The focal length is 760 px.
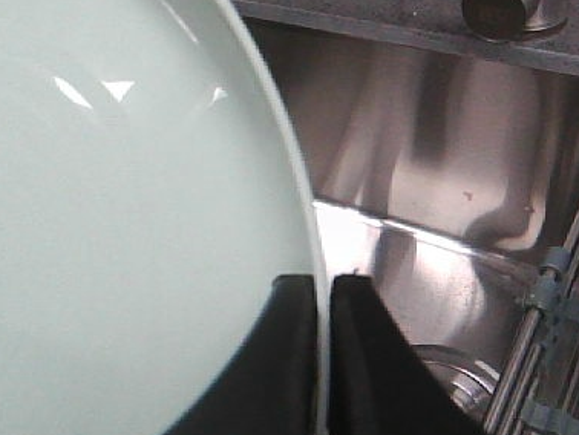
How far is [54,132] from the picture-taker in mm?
151

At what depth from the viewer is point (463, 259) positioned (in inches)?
24.94

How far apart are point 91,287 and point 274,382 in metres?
0.073

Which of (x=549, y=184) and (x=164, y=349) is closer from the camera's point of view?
(x=164, y=349)

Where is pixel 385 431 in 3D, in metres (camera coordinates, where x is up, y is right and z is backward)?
(-0.021, 0.009, -0.077)

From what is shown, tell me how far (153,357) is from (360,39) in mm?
450

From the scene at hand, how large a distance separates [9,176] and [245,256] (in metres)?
0.051

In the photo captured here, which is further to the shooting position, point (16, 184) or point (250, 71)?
point (16, 184)

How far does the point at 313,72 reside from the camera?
60.7 centimetres

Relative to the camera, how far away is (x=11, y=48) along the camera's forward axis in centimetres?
15.4

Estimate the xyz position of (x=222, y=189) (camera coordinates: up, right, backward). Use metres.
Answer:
(0.005, -0.012, -0.142)

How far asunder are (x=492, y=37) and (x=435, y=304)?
238mm

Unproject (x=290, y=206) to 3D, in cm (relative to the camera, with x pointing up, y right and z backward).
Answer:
(0.2, 0.0, -13.5)

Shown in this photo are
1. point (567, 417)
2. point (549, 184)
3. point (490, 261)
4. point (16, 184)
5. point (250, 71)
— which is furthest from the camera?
point (490, 261)

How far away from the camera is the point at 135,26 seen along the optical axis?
147mm

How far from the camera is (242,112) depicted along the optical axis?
0.140 m

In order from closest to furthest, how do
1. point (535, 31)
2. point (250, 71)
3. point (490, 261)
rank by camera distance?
point (250, 71)
point (535, 31)
point (490, 261)

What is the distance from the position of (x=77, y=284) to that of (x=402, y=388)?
8.4cm

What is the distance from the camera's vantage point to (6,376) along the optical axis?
15.5cm

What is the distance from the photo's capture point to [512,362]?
345 millimetres

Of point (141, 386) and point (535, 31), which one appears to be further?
point (535, 31)

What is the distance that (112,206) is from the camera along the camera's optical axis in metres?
0.148

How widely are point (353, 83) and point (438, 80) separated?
7.6 cm
